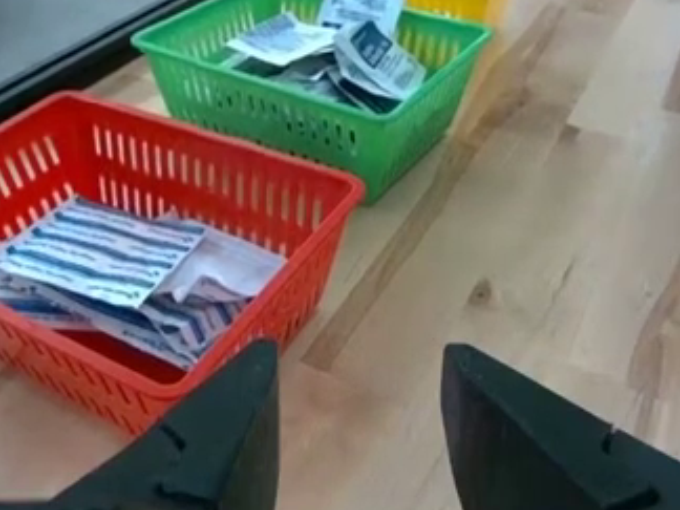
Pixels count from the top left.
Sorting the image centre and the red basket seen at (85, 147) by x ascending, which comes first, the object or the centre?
the object
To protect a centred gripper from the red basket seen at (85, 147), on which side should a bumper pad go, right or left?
left
